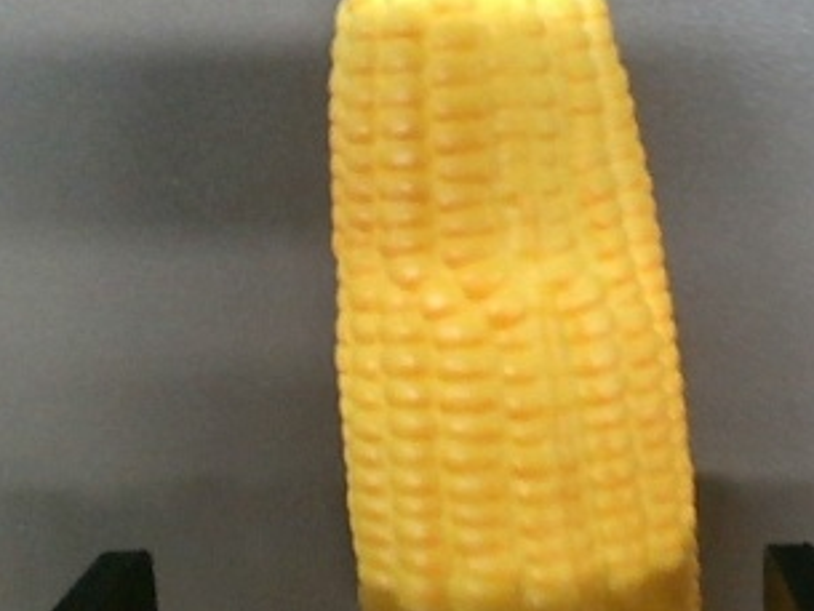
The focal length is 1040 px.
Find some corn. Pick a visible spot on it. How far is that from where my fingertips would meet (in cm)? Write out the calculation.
Where the fingertips would meet: pixel (464, 564), depth ≈ 16.4 cm
Corn: pixel (516, 452), depth ≈ 13.2 cm
Forward = object depth - fingertip depth = 13.2 - 16.4 = -3.2 cm
Right of the fingertips ≈ 0.9 cm
Down from the fingertips ≈ -2.6 cm
Distance = √(forward² + right² + down²) = √((-3.2)² + 0.9² + (-2.6)²) = 4.2 cm
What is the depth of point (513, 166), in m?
0.131
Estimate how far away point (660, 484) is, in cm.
13.8
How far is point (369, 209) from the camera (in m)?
0.135
